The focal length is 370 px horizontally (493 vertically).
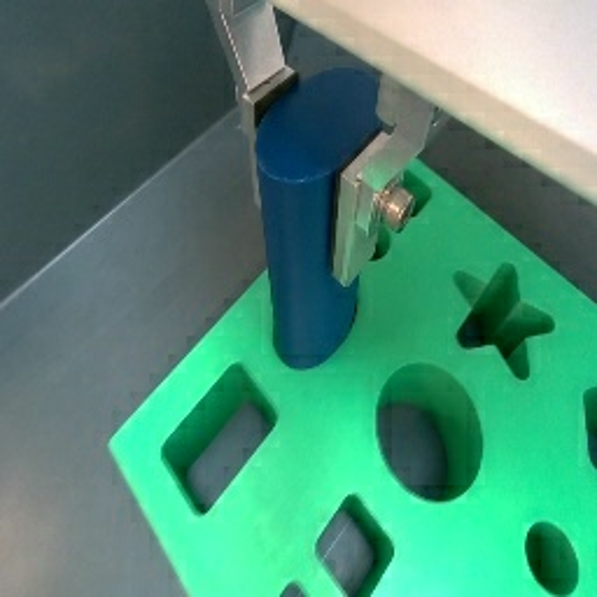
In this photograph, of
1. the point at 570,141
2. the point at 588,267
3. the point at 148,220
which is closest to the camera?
the point at 570,141

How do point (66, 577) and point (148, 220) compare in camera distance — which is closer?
point (66, 577)

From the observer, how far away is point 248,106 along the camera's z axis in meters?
0.128

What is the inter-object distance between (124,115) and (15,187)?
0.280 feet

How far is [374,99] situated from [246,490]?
0.140m

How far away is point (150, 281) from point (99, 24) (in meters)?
0.136

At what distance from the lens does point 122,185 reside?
305mm

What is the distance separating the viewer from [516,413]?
7.28 inches

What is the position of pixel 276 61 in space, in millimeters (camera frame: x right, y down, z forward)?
(-6, -64, 130)

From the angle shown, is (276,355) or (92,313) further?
(92,313)

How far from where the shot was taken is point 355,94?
0.421 feet

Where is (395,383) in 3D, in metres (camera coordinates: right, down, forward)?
(0.060, 0.037, 0.210)

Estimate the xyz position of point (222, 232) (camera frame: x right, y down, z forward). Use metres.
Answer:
(-0.056, -0.040, 0.296)

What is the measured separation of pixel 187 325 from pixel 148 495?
0.351 feet

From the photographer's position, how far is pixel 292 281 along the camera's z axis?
150mm

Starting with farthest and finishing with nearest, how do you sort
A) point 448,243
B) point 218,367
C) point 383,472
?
point 448,243 > point 218,367 > point 383,472

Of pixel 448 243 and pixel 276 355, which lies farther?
pixel 448 243

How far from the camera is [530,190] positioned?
261mm

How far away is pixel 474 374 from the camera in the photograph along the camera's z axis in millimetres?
193

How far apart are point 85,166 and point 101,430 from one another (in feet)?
0.495

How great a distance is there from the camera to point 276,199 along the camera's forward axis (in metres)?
0.121

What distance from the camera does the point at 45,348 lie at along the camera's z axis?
26.0 centimetres

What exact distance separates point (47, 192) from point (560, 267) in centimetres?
37.7
